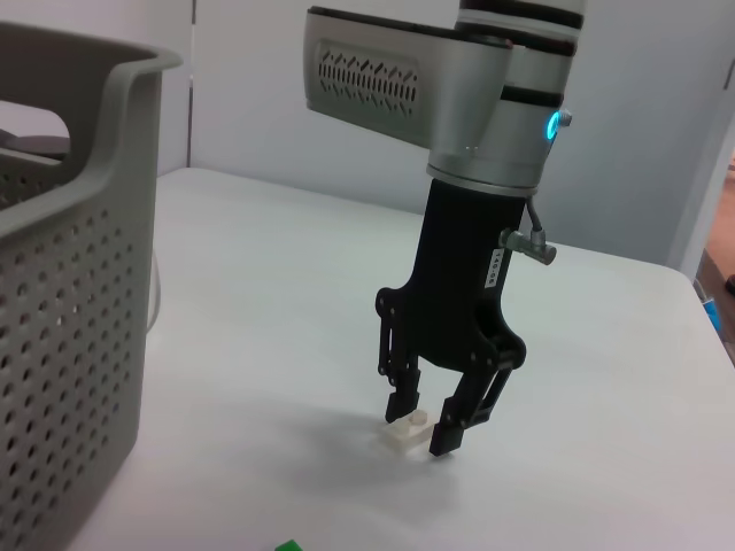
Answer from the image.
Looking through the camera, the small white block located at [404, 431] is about 15.4 inches away.
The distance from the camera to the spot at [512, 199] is 12.0 inches.
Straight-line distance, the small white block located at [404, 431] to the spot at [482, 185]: 6.2 inches.
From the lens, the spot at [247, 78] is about 31.9 inches away.
